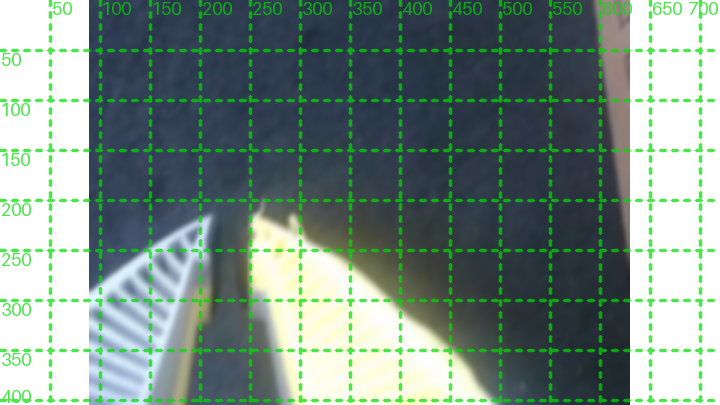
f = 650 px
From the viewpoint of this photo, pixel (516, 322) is 171 millimeters away.
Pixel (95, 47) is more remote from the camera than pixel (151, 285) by 81 millimeters.
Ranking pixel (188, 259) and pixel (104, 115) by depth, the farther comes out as pixel (104, 115).
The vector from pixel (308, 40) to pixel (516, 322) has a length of 100 millimeters.
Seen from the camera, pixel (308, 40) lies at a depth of 197 millimeters.
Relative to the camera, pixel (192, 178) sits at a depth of 180 millimeters.
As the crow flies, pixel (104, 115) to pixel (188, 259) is 89 millimeters.
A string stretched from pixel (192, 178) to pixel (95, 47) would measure 56 millimeters.
